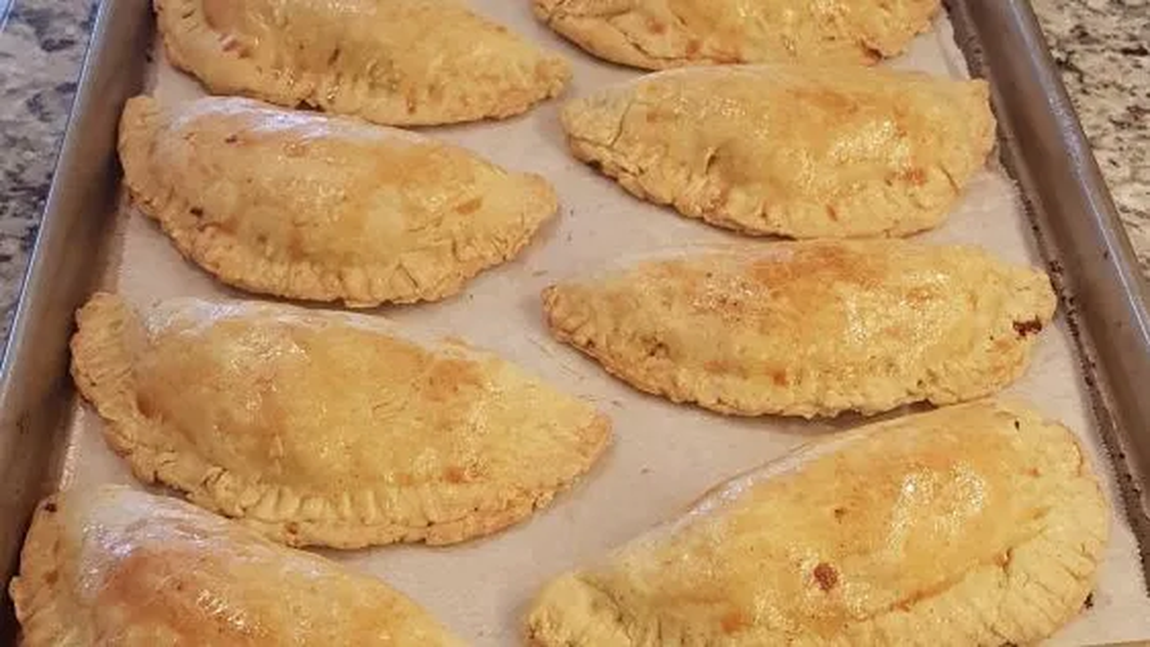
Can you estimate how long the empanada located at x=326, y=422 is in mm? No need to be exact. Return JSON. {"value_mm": 165}
